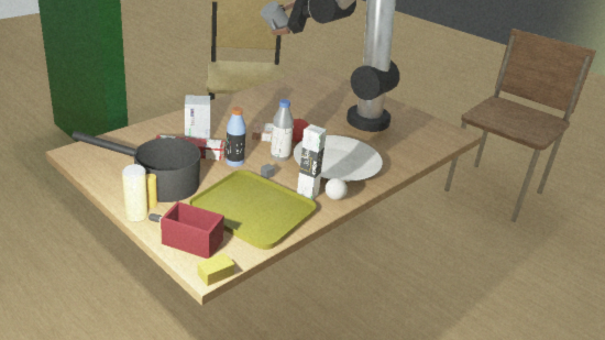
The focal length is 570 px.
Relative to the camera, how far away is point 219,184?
1.517 metres

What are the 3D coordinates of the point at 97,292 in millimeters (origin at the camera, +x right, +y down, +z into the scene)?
(-847, 504, 2335)

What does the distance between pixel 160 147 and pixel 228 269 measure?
0.472m

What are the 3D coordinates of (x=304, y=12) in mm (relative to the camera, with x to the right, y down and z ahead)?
(5, -537, 1940)

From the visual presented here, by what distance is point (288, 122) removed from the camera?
159.8cm

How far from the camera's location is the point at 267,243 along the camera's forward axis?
4.314 ft

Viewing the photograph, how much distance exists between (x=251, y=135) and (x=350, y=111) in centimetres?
35.5

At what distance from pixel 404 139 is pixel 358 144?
18.4 cm

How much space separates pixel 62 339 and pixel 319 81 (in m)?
1.370

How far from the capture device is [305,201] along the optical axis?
1.494m

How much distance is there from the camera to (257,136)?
1.747 meters

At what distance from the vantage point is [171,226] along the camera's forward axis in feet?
4.135

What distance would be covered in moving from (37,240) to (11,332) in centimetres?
54.6

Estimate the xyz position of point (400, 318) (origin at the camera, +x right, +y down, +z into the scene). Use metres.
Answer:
(0.400, 0.605, 2.401)

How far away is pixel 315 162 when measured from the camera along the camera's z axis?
144.7 centimetres

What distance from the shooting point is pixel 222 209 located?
1.429m

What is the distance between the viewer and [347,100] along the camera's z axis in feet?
6.770
